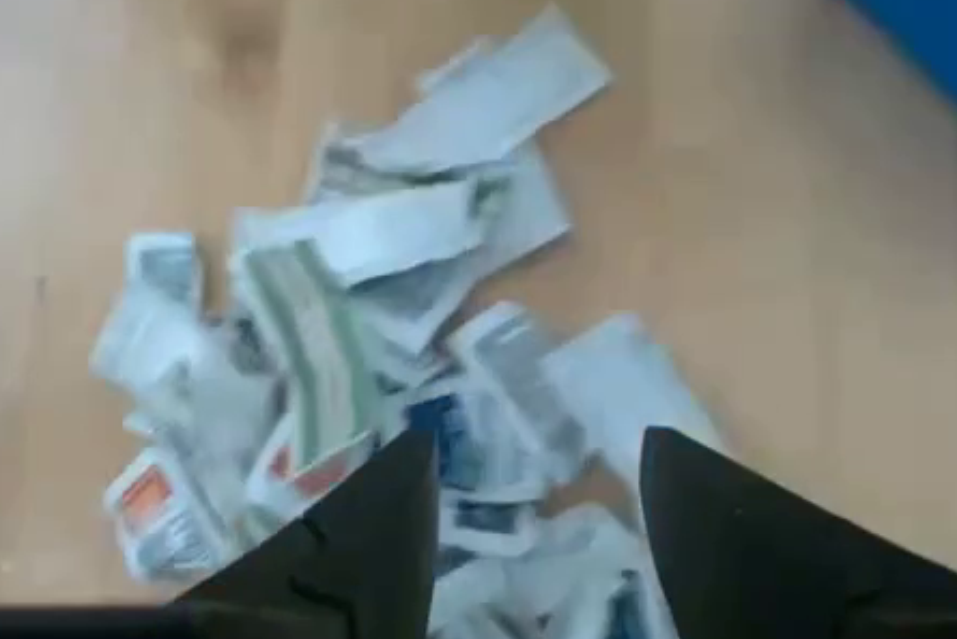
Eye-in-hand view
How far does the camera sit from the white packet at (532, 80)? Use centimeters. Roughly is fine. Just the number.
24
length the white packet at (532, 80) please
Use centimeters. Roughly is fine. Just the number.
8
